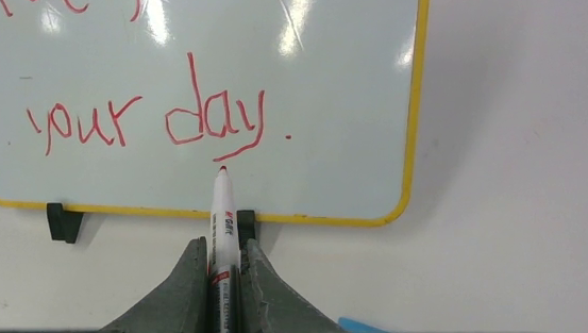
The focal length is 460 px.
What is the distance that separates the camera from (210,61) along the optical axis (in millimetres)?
303

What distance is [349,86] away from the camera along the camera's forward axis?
0.975ft

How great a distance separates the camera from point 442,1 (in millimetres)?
505

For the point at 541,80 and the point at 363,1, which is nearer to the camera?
the point at 363,1

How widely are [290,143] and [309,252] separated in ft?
0.29

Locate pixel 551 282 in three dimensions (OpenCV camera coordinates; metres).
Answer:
(0.169, 0.078, 0.326)

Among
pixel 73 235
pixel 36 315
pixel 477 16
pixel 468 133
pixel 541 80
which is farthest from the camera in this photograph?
pixel 477 16

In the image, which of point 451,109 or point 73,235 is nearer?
point 73,235

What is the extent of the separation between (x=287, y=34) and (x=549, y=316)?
24.5cm

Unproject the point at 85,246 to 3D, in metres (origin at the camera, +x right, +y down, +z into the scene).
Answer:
(-0.173, 0.066, 0.360)

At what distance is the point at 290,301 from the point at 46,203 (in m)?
0.33

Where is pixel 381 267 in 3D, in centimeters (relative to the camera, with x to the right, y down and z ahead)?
(6.1, 7.3, 33.8)

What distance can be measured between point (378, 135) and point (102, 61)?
19.4cm

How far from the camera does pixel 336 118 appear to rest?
0.30 metres

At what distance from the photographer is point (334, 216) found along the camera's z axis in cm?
32.3

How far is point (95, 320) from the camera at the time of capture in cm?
32.2

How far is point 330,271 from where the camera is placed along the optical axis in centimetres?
33.7

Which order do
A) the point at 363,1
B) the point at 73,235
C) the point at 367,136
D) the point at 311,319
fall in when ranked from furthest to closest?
the point at 73,235
the point at 367,136
the point at 363,1
the point at 311,319

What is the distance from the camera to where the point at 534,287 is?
1.064ft

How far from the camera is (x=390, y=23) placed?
0.28 m

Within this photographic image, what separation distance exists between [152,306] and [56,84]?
0.29 m

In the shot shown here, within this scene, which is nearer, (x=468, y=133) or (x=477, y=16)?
(x=468, y=133)

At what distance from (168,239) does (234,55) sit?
156 millimetres
